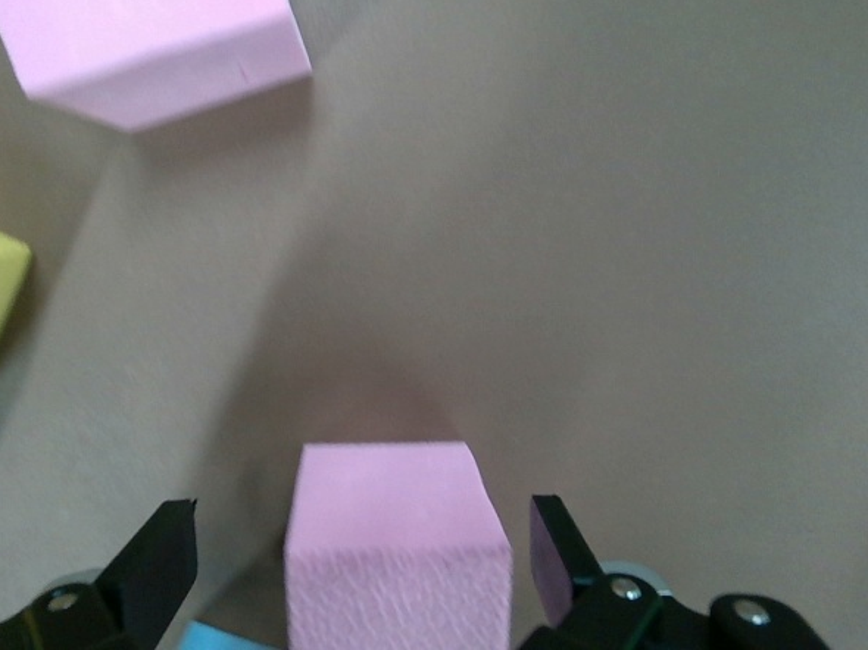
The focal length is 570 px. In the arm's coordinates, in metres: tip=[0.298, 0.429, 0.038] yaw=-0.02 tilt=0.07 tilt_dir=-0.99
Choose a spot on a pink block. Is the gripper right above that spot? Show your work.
Pink block: pixel (396, 533)
Going straight down, the gripper lands at: (363, 506)
Error right in the image ≈ 0.009 m
Error up in the image ≈ 0.003 m
Image right, in the arm's axes = (cos(yaw), sin(yaw)) = (cos(-0.02), sin(-0.02)) = (1.000, -0.020)
Image up, in the arm's axes = (-sin(yaw), cos(yaw)) = (0.020, 1.000)
Move = error right × image right + error up × image up = 0.009 × (1.000, -0.020) + 0.003 × (0.020, 1.000) = (0.009, 0.003) m
Goal = tip + move = (0.298, 0.429) + (0.009, 0.003) = (0.307, 0.432) m
Length of the move = √(0.009² + 0.003²) = 0.009 m
Lined up (within 0.02 m)? 0.009 < 0.02, so yes
